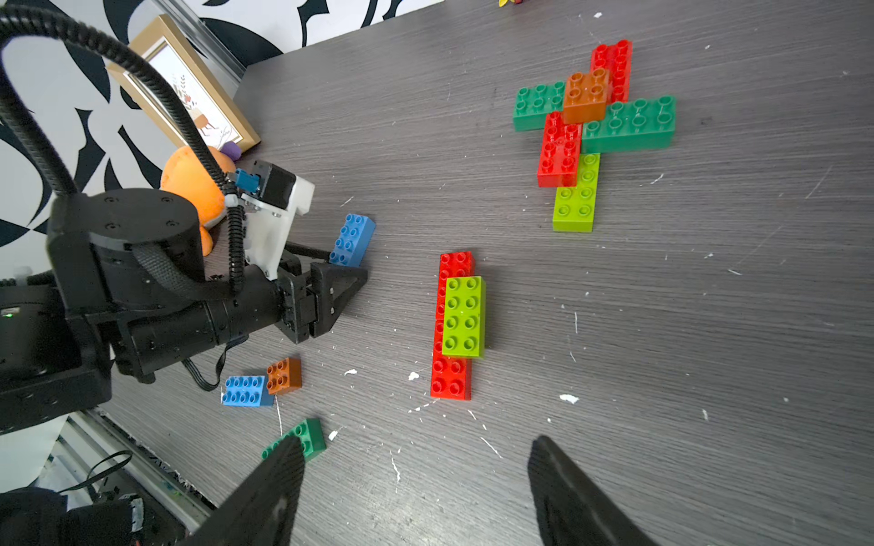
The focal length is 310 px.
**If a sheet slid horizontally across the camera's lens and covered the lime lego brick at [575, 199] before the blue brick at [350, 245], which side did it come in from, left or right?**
Right

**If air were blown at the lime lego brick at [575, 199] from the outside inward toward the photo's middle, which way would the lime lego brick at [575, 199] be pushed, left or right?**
Left

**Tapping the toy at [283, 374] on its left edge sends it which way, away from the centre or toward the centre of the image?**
Toward the centre

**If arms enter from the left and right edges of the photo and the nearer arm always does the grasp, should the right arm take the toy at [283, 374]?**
No

